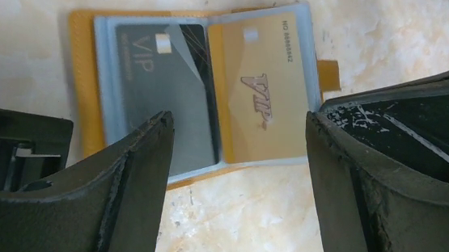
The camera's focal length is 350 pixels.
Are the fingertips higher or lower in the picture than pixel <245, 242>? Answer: Higher.
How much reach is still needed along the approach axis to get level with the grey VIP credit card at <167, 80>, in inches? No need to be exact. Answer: 2 in.
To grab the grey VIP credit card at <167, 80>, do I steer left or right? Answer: Left.
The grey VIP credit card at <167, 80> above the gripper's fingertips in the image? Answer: Yes.
